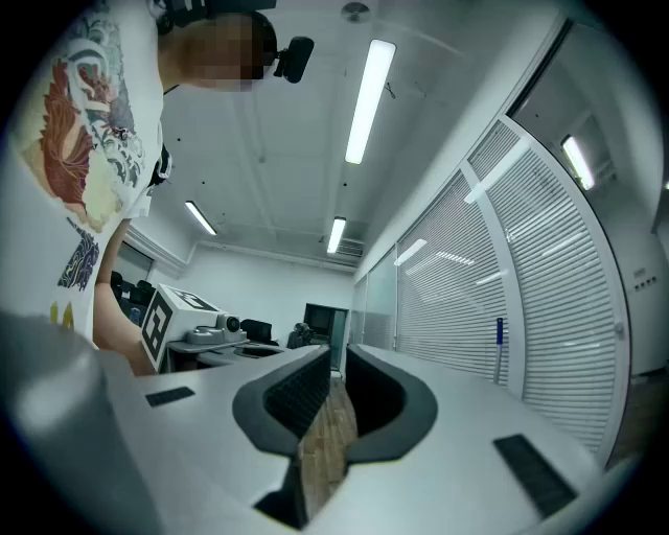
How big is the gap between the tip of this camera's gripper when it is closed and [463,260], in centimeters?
125.5

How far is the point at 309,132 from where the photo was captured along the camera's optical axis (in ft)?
6.49

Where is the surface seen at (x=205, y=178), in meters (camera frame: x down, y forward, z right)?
(-2.015, 2.670, -2.961)

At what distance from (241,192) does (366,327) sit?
390.5cm

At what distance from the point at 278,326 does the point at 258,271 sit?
69.27 inches

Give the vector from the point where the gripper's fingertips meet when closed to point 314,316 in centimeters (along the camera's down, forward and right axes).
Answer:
(140.7, 449.1, -67.6)

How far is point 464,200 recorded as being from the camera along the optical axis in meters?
1.00

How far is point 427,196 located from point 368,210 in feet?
6.37

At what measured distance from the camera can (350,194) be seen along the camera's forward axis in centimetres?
307.7

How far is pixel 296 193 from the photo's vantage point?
3.14m

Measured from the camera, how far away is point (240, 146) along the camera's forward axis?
212.3cm

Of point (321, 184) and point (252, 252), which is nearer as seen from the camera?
point (321, 184)

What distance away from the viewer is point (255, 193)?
115.11 inches

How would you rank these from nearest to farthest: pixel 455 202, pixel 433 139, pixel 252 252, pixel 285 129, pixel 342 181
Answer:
pixel 455 202 → pixel 433 139 → pixel 285 129 → pixel 342 181 → pixel 252 252

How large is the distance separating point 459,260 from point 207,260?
600.5 cm

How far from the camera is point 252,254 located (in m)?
4.66

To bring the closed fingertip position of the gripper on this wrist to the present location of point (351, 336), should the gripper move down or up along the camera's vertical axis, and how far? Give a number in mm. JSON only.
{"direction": "down", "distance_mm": 1583}

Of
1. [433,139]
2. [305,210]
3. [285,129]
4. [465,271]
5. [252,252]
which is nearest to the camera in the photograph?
[465,271]

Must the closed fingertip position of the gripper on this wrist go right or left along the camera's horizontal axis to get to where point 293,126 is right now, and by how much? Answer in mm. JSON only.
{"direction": "left", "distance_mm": 662}

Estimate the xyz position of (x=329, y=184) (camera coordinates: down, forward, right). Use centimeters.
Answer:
(-161.0, 285.4, -13.8)

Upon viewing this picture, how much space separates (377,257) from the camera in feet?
9.84

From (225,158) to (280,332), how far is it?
432.9cm

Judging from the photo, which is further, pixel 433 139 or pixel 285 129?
pixel 285 129

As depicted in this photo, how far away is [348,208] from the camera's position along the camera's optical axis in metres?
3.41

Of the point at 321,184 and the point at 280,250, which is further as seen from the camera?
the point at 280,250

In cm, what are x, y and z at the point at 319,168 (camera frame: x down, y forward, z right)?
(-178.2, 257.2, -31.7)

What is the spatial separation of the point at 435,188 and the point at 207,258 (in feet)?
19.54
